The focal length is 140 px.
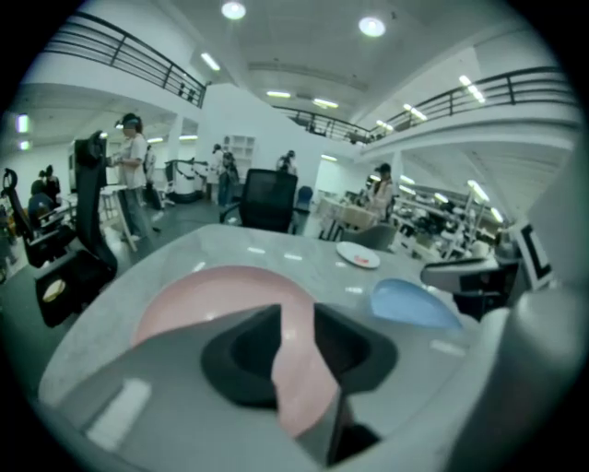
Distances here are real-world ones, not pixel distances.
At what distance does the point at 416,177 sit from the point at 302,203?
13.551 ft

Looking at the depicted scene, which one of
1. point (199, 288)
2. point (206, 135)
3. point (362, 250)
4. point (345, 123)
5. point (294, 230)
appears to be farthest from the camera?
point (345, 123)

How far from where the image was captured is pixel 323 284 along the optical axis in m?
0.295

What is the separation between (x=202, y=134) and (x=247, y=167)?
1.784 m

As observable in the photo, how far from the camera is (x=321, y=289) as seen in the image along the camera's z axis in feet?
0.908

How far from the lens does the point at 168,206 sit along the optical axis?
2.456 m

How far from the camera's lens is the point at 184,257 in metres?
0.276

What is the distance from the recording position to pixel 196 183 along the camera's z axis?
3.212 m

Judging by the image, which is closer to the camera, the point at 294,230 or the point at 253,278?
the point at 253,278

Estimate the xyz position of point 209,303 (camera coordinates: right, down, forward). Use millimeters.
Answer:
(-138, 110, 192)

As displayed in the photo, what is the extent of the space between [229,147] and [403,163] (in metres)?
4.634

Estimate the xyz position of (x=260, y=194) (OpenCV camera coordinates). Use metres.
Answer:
(-0.303, -0.374, 1.188)

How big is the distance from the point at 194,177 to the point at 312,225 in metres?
3.276

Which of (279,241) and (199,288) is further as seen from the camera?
(279,241)

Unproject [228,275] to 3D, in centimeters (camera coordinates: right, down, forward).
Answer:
(-12.1, 7.2, 23.5)

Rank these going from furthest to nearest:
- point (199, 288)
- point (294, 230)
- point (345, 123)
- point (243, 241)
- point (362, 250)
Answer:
point (345, 123)
point (294, 230)
point (362, 250)
point (243, 241)
point (199, 288)

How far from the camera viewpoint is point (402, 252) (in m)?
3.088

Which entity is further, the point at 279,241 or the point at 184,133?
the point at 184,133

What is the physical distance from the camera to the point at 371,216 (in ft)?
5.715

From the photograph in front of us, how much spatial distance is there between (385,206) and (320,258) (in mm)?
2046

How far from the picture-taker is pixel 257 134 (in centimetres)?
324.9

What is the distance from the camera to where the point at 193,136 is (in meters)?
3.455

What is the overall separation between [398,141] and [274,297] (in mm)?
4388
